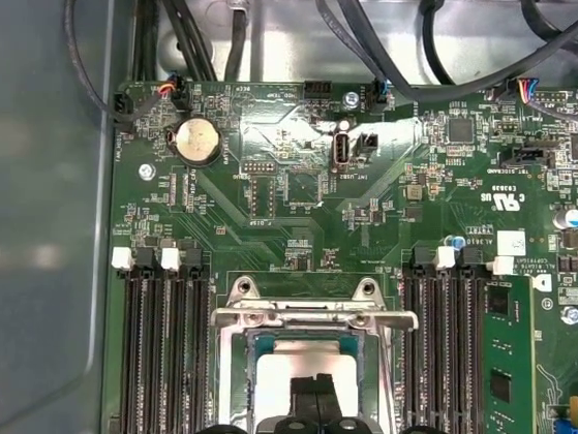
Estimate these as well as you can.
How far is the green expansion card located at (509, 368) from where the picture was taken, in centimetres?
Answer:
It's 16.0 cm away.
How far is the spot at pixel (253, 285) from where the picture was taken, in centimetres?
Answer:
It's 18.3 cm away.
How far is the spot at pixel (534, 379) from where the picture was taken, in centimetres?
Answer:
It's 14.9 cm away.
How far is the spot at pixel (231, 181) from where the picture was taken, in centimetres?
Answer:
It's 19.0 cm away.
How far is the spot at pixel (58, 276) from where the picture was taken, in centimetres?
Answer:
It's 15.1 cm away.
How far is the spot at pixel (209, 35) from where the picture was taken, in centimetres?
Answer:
It's 21.5 cm away.
